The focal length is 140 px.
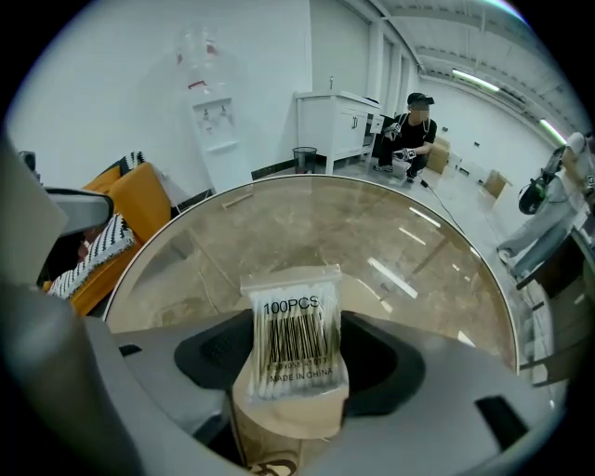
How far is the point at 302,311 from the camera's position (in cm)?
9.1

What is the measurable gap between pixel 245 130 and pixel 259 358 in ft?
4.883

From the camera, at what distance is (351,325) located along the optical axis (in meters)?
0.075

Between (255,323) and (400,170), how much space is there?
235.6 centimetres

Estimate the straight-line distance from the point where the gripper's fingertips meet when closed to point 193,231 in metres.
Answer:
0.254

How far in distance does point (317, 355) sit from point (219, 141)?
1.096m

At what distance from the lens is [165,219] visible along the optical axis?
0.693 metres

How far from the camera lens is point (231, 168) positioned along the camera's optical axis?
87.7 cm

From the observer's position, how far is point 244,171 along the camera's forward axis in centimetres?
96.7

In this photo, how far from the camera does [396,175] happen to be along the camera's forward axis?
148.2 centimetres

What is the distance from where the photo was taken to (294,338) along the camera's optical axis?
3.25 inches

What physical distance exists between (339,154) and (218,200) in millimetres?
1429

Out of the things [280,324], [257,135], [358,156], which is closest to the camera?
[280,324]

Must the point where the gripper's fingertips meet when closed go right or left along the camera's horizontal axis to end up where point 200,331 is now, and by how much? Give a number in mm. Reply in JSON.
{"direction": "left", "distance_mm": 43}

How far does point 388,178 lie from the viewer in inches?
55.15

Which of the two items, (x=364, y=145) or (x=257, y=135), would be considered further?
(x=364, y=145)

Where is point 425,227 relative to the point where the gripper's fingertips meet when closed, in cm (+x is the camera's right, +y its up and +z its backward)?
(26.9, 8.7, -12.0)

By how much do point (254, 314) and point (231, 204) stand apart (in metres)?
0.254

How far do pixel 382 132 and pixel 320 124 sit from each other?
3.186 ft

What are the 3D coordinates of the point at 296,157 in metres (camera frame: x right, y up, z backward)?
(-0.003, 0.841, -1.244)

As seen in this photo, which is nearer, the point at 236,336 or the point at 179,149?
the point at 236,336

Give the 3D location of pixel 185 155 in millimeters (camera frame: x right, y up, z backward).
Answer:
(-870, 694, -827)

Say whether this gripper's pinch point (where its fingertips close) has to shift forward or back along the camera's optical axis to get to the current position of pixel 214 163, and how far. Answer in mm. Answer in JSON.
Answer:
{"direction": "forward", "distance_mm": 670}

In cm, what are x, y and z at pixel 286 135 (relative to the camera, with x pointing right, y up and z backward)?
(-10.1, 114.8, -126.8)

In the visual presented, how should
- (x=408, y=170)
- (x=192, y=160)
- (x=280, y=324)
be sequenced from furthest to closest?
(x=408, y=170)
(x=192, y=160)
(x=280, y=324)

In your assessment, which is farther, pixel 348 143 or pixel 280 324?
pixel 348 143

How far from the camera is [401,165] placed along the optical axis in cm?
180.4
